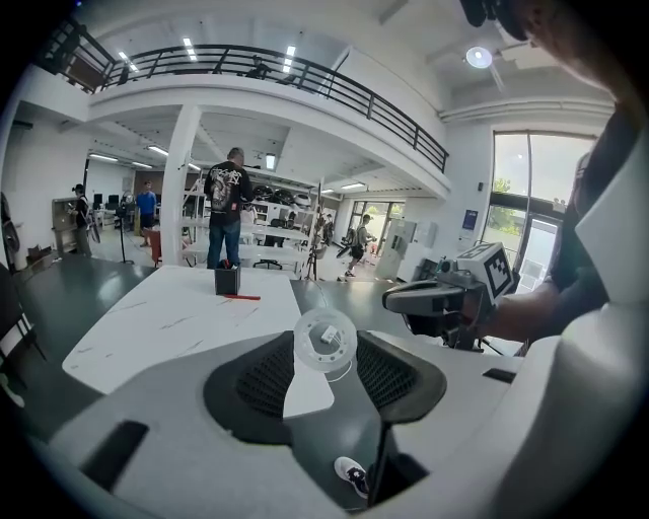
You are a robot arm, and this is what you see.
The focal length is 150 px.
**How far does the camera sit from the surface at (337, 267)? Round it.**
The camera is 4.40 meters from the surface at (337, 267).

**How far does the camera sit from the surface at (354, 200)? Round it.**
The camera is 5.51 meters from the surface at (354, 200).

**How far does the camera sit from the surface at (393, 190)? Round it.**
The camera is 4.77 meters from the surface at (393, 190).

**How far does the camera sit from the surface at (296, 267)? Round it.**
The camera is 3.17 meters from the surface at (296, 267).

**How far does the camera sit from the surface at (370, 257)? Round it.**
The camera is 5.39 meters from the surface at (370, 257).

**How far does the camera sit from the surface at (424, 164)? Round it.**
The camera is 2.57 meters from the surface at (424, 164).

